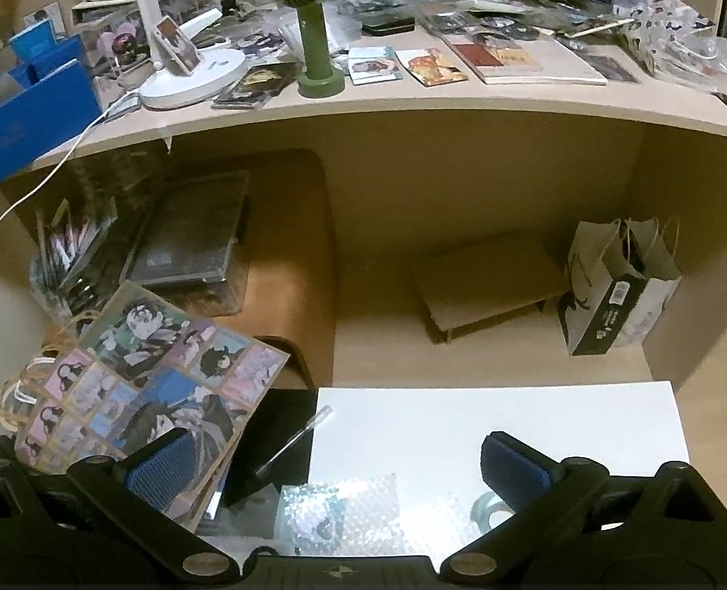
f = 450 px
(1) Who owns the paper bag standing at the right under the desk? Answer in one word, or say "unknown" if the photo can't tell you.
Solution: Unknown
(2) Work out how far the spot located at (16,136) is from the camera's viewpoint.
Solution: 44 centimeters
(3) Which one is deeper in the image, the surface at (299,284) or the surface at (407,160)?
Solution: the surface at (407,160)
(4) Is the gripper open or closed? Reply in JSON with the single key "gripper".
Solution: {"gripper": "open"}
(5) checking depth order, the spot located at (193,81) or the spot located at (313,13) nearer the camera?
Solution: the spot located at (313,13)
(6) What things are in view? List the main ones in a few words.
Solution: Desk, paper bags, clear plastic box, illustrated cards, bubble wrap, white board, chair
(7) What is the Euclidean distance between the spot located at (313,13) and the surface at (407,160)?
Solution: 71 centimeters
